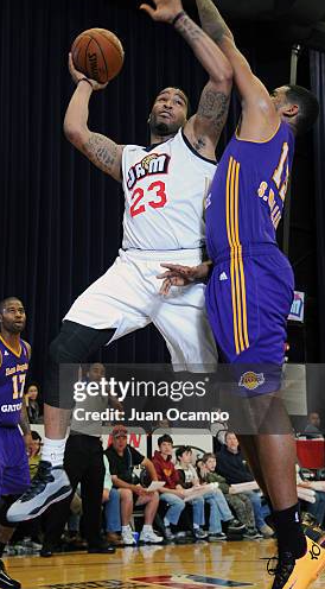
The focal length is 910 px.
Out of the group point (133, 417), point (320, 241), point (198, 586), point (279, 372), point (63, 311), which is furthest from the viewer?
point (320, 241)

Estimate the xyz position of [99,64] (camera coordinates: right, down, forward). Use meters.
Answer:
(-0.31, -1.11, 4.40)

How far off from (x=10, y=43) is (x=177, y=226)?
868cm

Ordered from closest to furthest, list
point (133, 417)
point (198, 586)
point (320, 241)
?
point (198, 586)
point (133, 417)
point (320, 241)

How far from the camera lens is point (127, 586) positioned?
21.1 feet

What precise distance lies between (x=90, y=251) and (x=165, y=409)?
328cm

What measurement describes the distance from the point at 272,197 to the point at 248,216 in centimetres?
18

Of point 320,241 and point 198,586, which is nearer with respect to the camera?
point 198,586

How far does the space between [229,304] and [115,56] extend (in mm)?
1600

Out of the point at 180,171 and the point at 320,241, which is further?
the point at 320,241

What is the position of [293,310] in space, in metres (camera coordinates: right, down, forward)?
(2.03, 0.25, 14.12)

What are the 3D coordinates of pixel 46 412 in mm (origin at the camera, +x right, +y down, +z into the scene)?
(-478, 487, 3770)

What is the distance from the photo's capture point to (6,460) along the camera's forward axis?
6.20 meters

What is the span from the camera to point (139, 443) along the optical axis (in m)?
9.62

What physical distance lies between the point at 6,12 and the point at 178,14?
28.4ft

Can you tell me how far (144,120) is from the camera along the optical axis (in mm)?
13111

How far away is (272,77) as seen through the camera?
14.9m

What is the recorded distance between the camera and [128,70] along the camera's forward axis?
13097 mm

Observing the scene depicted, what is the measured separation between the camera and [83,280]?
12.1 metres

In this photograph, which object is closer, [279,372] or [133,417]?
[279,372]

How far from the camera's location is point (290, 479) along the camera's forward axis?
3440 millimetres

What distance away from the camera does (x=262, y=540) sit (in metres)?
9.85

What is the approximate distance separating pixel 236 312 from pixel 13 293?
827 cm
